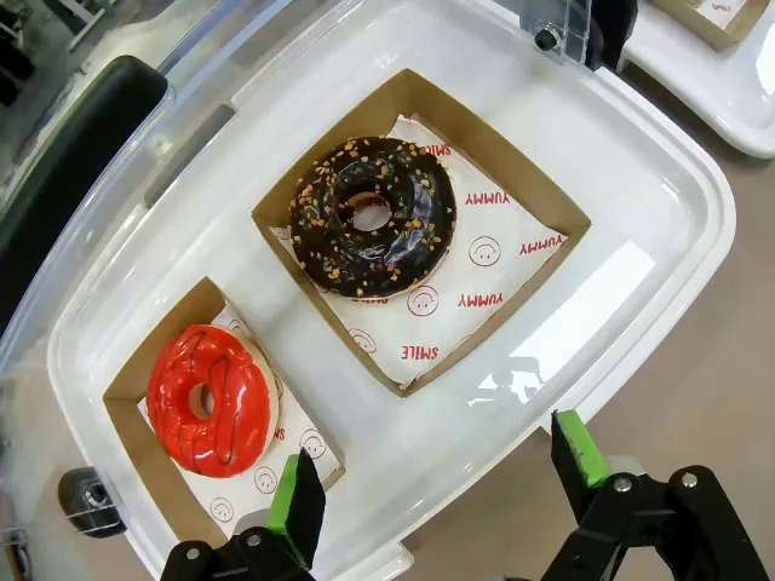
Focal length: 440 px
An arrow drawn on the photo from the chocolate donut at (356, 263) to the red-glazed donut at (216, 447) points which way horizontally, right or left?
left

With y pointing up, when moving the mouse from the red-glazed donut at (216, 447) to the chocolate donut at (356, 263), is the vertical offset negative or positive?
positive

Suppose a calibration error shifted a marker from the red-glazed donut at (216, 447) to the chocolate donut at (356, 263). In which direction is the shift, right or left?
right

If the image is read out row by row starting from the top, is the red-glazed donut at (216, 447) reached before the chocolate donut at (356, 263)?
no

